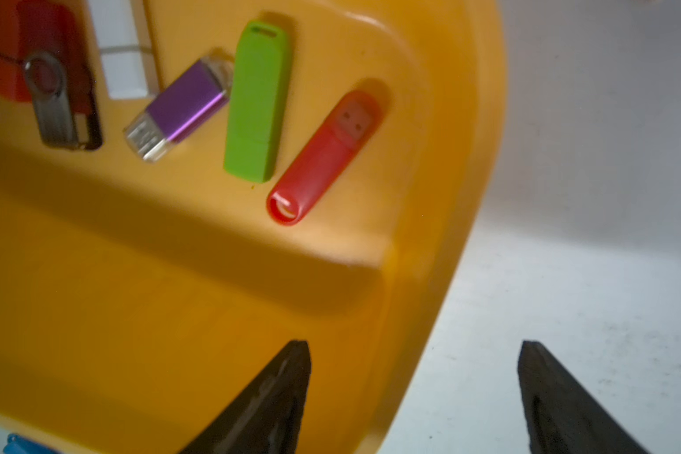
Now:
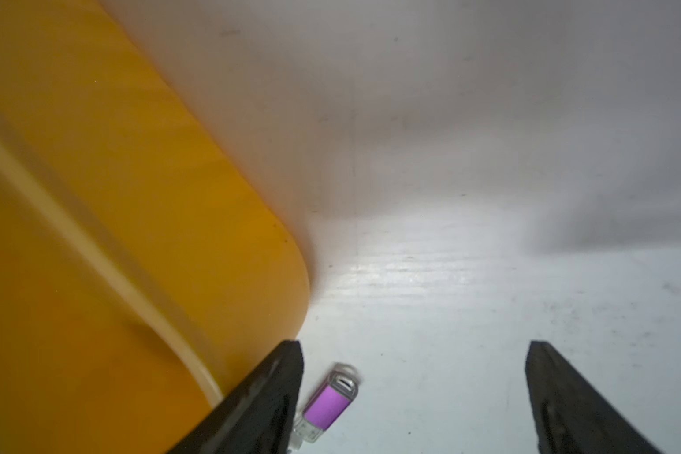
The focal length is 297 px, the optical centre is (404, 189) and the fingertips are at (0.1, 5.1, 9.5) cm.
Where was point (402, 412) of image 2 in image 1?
[431, 413]
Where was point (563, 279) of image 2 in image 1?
[627, 303]
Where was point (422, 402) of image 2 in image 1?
[457, 405]
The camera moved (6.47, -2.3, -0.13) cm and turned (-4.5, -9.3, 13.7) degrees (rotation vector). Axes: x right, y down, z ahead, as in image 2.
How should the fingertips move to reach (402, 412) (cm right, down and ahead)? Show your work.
Same point in image 1: (431, 413)
Lens distortion: small
Corrected for the turn = (431, 413) rotated by (4.5, 9.3, -13.7) degrees = (527, 369)
Parallax in x = 527 - 402 = 125 px
Pixels from centre = 527 - 404 = 123 px
Depth = (focal length · move right - pixels from centre · move ahead) / parallax = (297 · 6.47 - 123 · (-0.13)) / 125 = (1921.59 - (-15.99)) / 125 = 1937.58 / 125 = 15.5 cm
Right of the camera ≈ -0.1 cm
Down from the camera ≈ 10.9 cm
Offset = (right, down, depth) - fingertips = (-0.1, 10.9, 15.5) - (0.1, 5.1, 9.5) = (-0.2, 5.8, 6.0) cm
Would the fingertips close on that exact spot? no
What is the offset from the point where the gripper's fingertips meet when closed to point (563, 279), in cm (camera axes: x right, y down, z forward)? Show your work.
Same point in image 1: (627, 303)
Lens distortion: small
Corrected for the turn = (627, 303) rotated by (4.5, 9.3, -13.7) degrees = (729, 224)
Parallax in x = 729 - 563 = 166 px
Pixels from centre = 729 - 404 = 325 px
Depth = (focal length · move right - pixels from centre · move ahead) / parallax = (297 · 6.47 - 325 · (-0.13)) / 166 = (1921.59 - (-42.25)) / 166 = 1963.84 / 166 = 11.8 cm
Right of the camera ≈ 6.3 cm
Down from the camera ≈ 3.3 cm
Offset = (right, down, depth) - fingertips = (6.3, 3.3, 11.8) - (0.1, 5.1, 9.5) = (6.2, -1.8, 2.3) cm
Would the fingertips close on that exact spot? no
